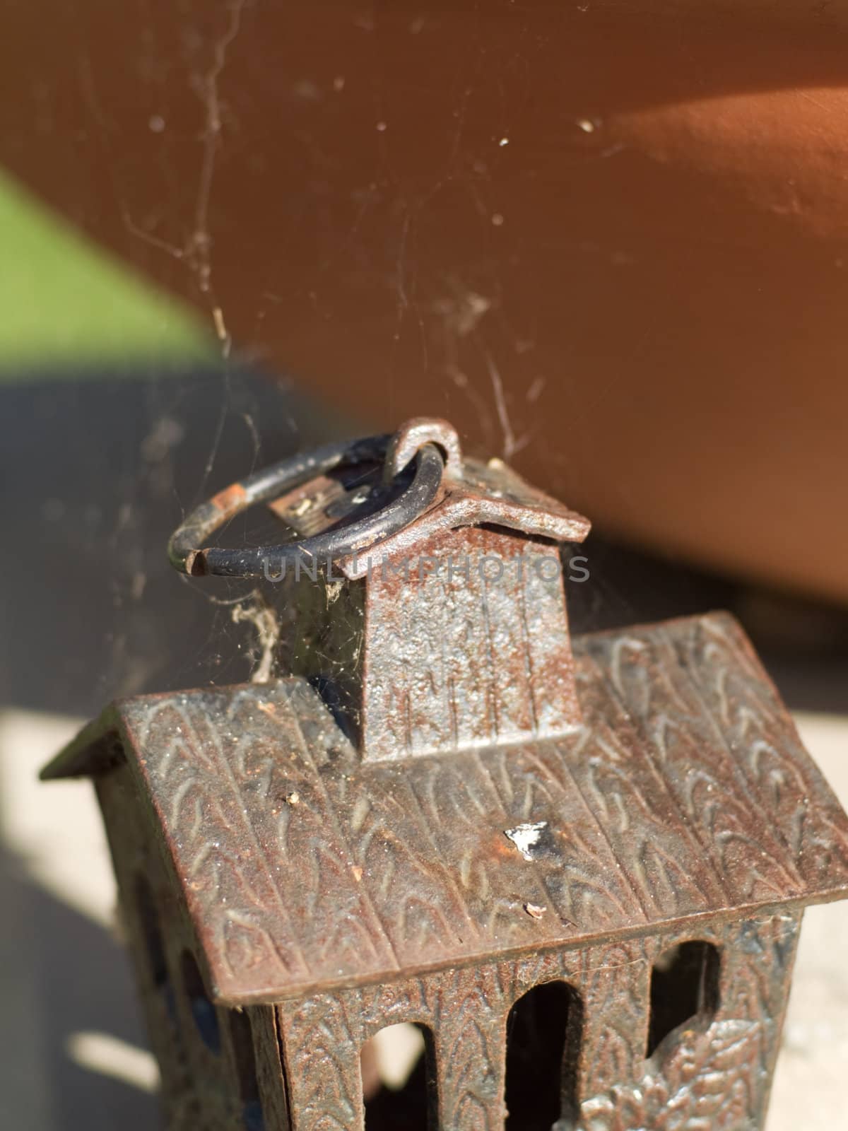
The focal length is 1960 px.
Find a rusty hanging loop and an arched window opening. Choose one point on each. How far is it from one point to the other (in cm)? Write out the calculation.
Rusty hanging loop: pixel (303, 473), depth ≈ 23.9 cm
Arched window opening: pixel (154, 944), depth ≈ 26.7 cm
Gap across the image ≈ 6.6 cm
Depth gap = 26.7 - 23.9 = 2.8 cm
Distance = √(gap across the image² + depth gap²) = √(6.6² + 2.8²) = 7.2 cm
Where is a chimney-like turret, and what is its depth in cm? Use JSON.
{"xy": [444, 614], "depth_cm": 22.2}
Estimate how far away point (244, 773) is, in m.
0.218
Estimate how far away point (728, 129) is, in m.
0.241
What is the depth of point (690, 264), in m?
0.257
